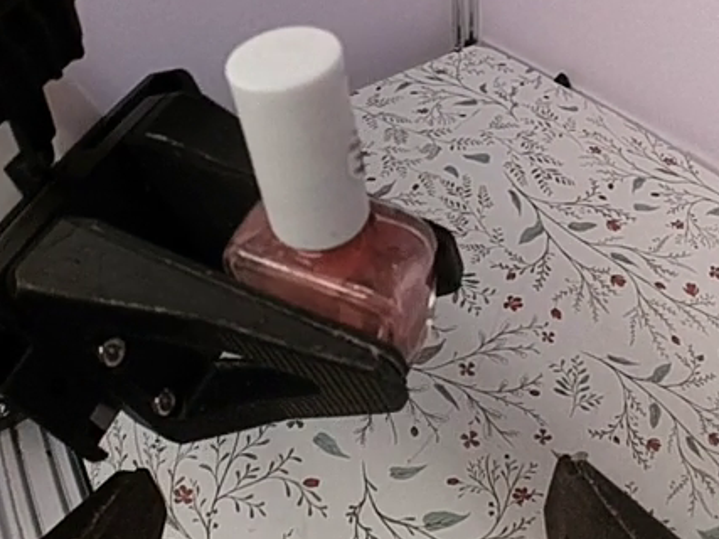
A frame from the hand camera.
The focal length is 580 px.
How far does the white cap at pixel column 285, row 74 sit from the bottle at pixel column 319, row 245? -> ~30mm
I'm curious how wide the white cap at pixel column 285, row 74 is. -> ~14mm
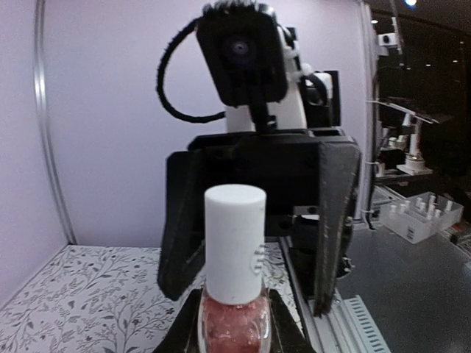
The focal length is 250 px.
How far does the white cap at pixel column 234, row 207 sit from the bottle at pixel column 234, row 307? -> ~29mm
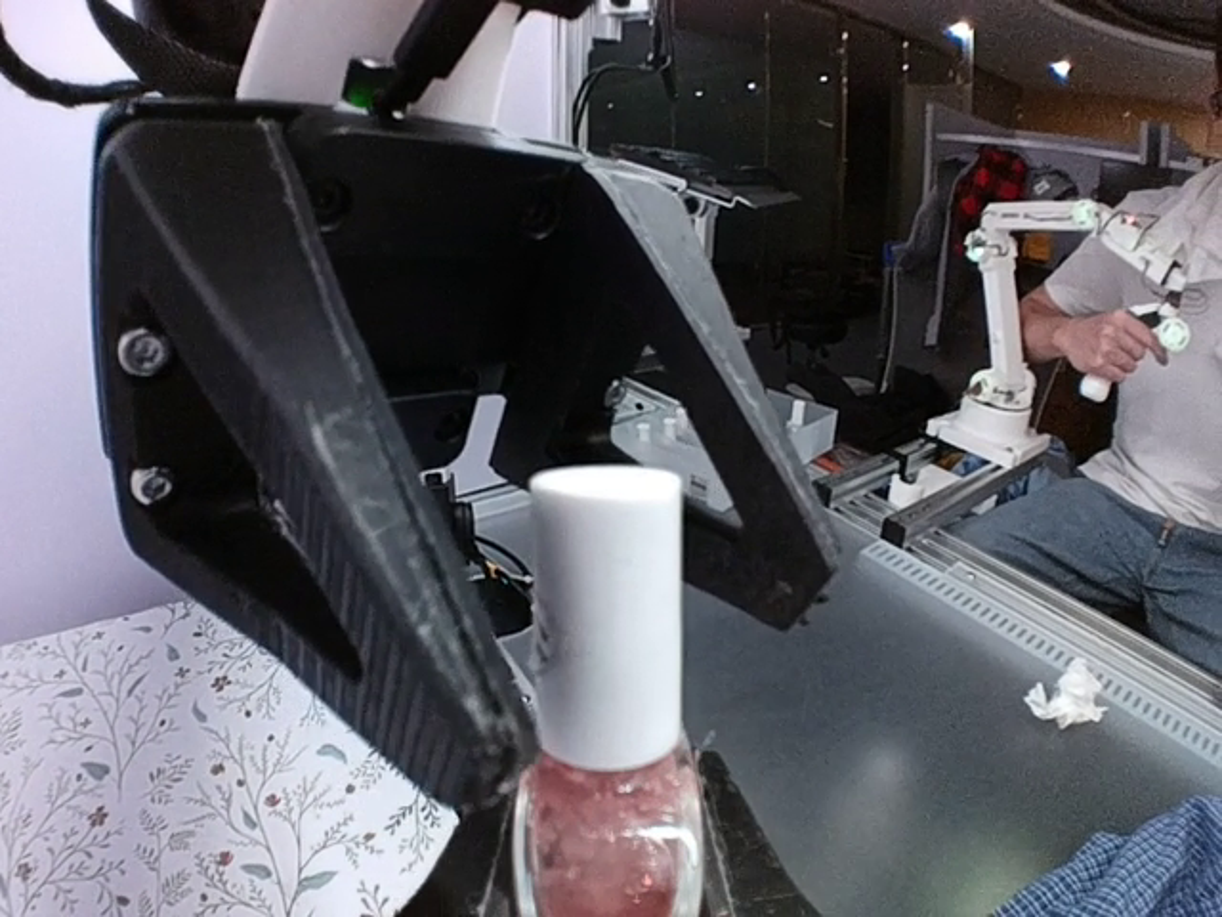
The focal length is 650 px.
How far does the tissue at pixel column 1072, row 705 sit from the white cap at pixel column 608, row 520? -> ~525mm
